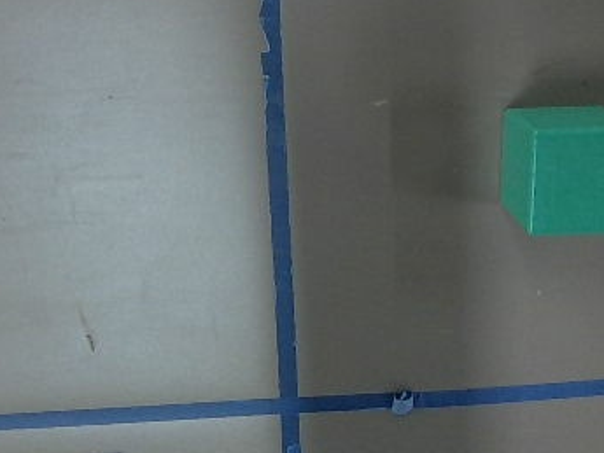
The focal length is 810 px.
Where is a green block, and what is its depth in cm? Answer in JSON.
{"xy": [569, 170], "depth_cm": 36.7}
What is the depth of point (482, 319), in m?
0.433
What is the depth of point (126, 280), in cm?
42.1
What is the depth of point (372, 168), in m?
0.408
